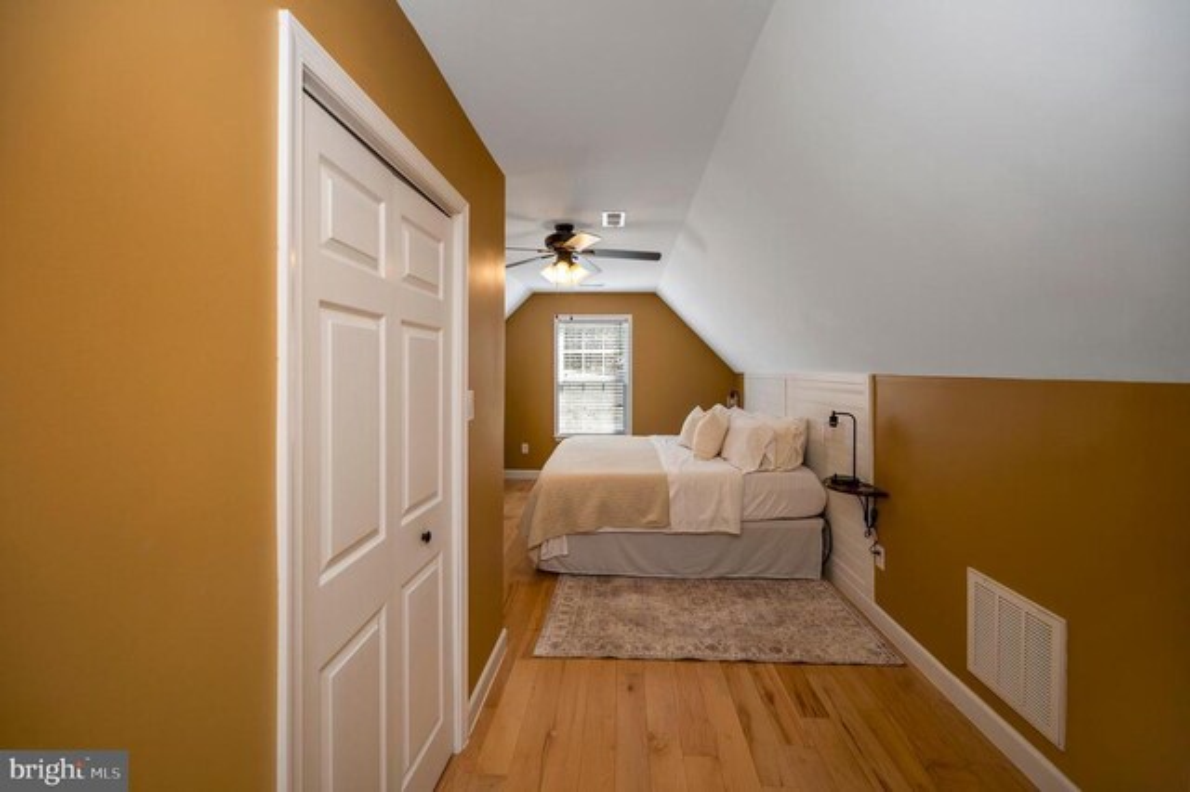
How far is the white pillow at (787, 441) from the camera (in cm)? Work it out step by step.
Edge pixels: (787, 418), (787, 471)
True size ≈ 39.8 cm
Apparent size = 471 − 418 = 53 px
Focal length ≈ 470 px
Distance from the camera = focal length × true size / apparent size = 470 × 39.8 / 53 = 352.9 cm
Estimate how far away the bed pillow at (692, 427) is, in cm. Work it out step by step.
Edge pixels: (699, 406), (682, 446)
True size ≈ 41.8 cm
Apparent size = √((699 − 682)² + (446 − 406)²) = 43 px
Distance from the camera = focal length × true size / apparent size = 470 × 41.8 / 43 = 456.9 cm
